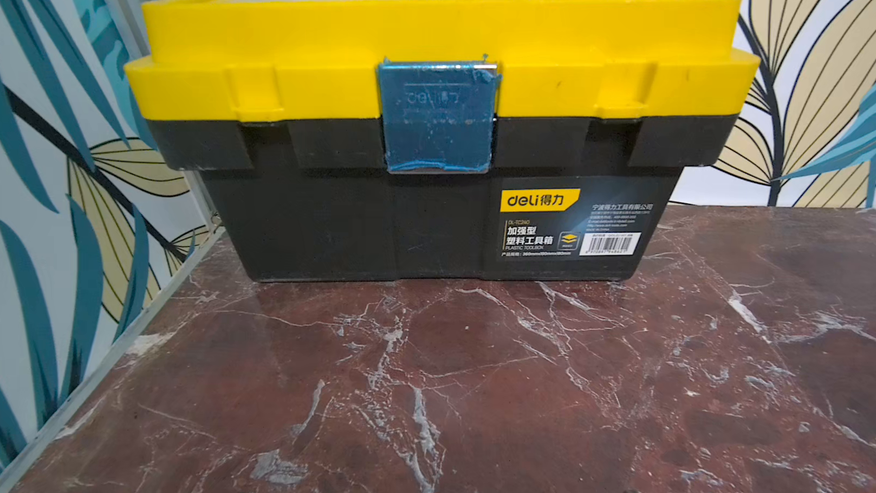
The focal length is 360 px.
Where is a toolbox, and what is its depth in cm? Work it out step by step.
Pixel: (473, 130)
Endpoints: (152, 131), (731, 130)
Span in the image = sqrt((731 - 152)^2 + (131 - 130)^2) = 579 px
Physical span ≈ 34.0 cm
Distance = focal length * physical span / span in the image = 360 * 34.0 / 579 = 21.1 cm
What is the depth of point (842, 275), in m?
0.312
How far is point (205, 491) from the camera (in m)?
0.194
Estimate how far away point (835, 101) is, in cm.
36.7
